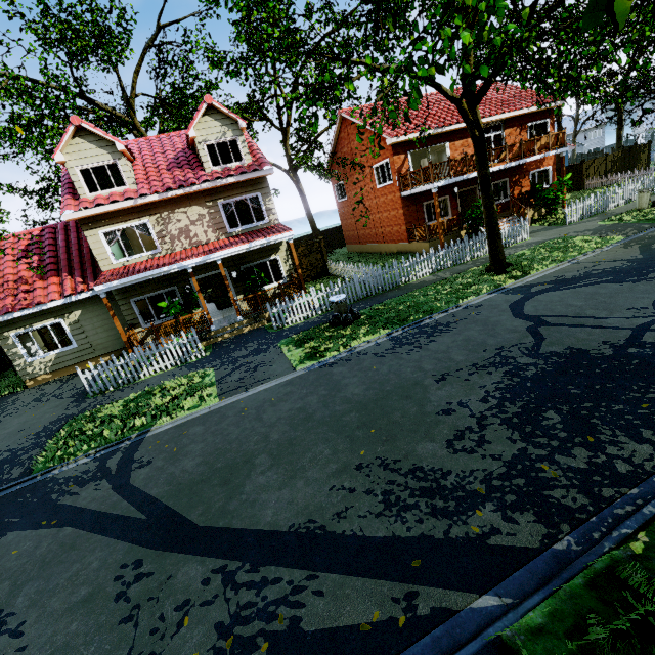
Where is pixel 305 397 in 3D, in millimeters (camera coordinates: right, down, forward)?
(-534, 1700, 7941)

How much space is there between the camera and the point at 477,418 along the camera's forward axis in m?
5.73

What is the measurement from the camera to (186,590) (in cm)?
417

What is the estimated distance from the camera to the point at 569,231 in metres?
16.2

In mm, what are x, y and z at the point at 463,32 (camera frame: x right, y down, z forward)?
(1361, -2964, 3287)

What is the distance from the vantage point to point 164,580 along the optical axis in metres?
4.37

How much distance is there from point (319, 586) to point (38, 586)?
14.2 ft

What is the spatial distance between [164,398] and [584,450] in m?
10.1

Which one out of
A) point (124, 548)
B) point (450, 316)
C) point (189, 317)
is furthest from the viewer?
point (189, 317)

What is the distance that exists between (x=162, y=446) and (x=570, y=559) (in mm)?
7571

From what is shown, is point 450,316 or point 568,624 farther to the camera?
point 450,316

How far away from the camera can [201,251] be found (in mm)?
13945

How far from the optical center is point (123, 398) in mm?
10703

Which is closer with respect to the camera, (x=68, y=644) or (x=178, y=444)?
(x=68, y=644)

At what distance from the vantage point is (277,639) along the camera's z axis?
134 inches

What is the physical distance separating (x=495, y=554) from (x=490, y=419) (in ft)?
7.80

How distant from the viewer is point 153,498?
5938mm

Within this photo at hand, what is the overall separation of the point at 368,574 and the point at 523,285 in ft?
35.3

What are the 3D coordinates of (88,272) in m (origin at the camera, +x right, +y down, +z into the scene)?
(-10.64, -2.44, 14.58)

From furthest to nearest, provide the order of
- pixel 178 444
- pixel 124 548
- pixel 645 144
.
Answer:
pixel 645 144
pixel 178 444
pixel 124 548

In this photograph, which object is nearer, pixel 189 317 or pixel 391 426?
pixel 391 426

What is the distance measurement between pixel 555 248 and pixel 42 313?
73.9ft

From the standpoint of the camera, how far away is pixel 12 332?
14.0 meters
